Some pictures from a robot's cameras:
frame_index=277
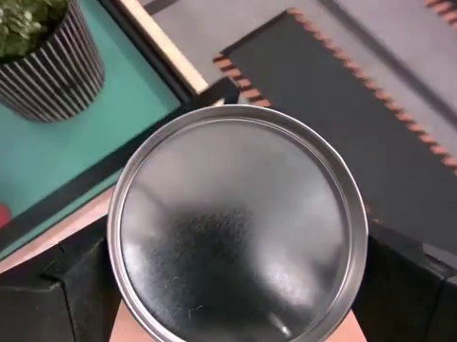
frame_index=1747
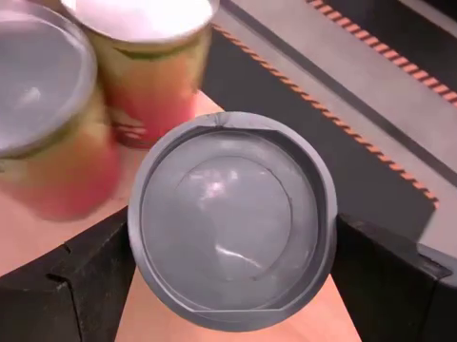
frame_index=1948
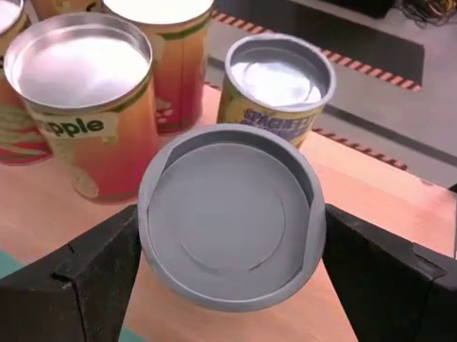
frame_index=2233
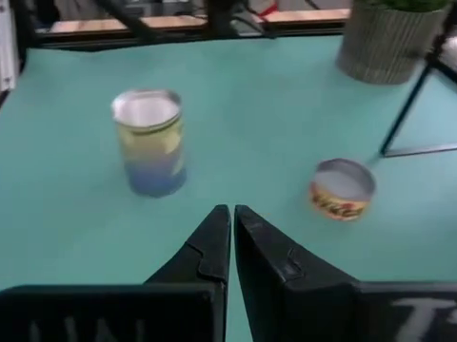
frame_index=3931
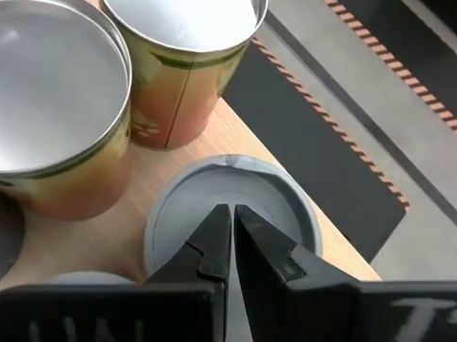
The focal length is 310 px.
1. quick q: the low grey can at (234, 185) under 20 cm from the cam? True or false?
True.
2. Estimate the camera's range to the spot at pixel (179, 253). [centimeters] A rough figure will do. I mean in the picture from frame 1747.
Somewhere near 9 cm.
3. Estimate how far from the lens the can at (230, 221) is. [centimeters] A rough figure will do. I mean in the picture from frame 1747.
Close to 10 cm.
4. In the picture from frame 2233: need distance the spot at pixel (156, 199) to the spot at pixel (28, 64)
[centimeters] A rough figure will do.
roughly 41 cm
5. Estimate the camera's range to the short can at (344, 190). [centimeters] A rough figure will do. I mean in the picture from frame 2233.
It's about 32 cm away.
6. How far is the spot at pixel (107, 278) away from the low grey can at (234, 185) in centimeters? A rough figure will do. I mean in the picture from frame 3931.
~6 cm
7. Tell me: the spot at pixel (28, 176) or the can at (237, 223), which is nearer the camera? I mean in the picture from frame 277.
The can at (237, 223) is closer.
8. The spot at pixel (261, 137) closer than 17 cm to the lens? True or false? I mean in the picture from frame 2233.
False.
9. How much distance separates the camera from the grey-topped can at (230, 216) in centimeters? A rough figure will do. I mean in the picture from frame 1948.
I'd say 11 cm.
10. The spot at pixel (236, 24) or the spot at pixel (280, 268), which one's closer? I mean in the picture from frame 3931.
The nearer one is the spot at pixel (280, 268).
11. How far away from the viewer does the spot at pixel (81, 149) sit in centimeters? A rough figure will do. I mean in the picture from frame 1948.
Roughly 15 cm.
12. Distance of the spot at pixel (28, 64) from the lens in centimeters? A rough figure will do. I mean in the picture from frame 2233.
It's about 53 cm away.
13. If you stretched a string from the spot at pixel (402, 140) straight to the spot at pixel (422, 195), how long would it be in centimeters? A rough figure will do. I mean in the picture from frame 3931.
About 29 cm.
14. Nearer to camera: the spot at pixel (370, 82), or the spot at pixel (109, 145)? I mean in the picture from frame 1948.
I'd say the spot at pixel (109, 145).
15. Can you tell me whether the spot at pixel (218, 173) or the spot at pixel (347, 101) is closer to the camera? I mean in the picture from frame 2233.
The closer one is the spot at pixel (218, 173).
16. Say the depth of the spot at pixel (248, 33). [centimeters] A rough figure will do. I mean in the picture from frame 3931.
Around 12 cm.
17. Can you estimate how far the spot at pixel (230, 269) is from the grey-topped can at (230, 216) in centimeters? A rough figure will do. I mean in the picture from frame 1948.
Estimated: 2 cm.
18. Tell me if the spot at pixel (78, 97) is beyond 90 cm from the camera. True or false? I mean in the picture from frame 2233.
False.
